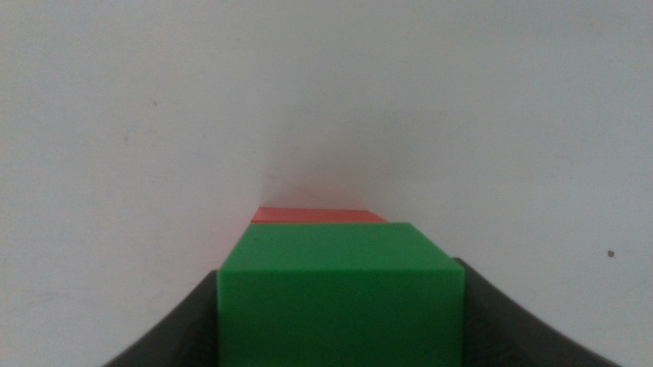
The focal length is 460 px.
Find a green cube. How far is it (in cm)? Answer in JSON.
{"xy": [341, 292], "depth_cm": 10.5}
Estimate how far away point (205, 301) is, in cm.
9.6
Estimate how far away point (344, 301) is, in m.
0.10
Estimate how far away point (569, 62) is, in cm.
21.1
